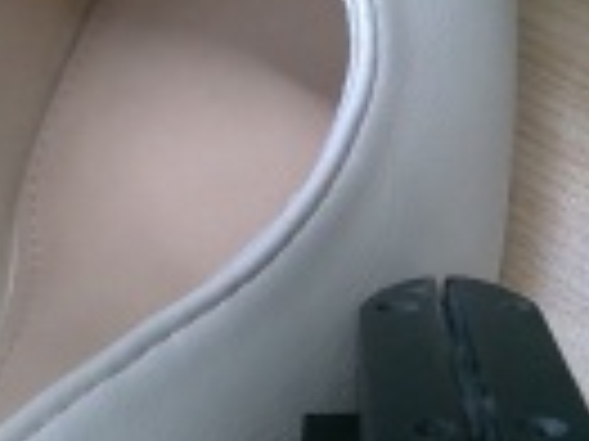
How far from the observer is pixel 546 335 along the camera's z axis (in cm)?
9.0

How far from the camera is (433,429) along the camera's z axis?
7.6cm

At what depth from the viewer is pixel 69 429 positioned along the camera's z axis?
0.299 feet

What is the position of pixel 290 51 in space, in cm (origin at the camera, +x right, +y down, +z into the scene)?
(0.0, -2.6, 15.5)

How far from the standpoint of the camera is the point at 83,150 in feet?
0.537

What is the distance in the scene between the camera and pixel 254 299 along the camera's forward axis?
3.85 inches

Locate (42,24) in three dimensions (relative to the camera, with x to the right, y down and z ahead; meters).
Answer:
(-0.039, -0.031, 0.161)

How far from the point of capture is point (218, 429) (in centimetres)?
9.6

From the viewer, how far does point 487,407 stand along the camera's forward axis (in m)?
0.078

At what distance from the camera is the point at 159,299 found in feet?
0.462

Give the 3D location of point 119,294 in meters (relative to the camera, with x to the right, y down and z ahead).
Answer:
(-0.025, 0.011, 0.144)

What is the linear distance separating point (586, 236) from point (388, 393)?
0.055 m

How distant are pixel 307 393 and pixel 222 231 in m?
0.048

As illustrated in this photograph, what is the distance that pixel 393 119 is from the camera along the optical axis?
107 millimetres
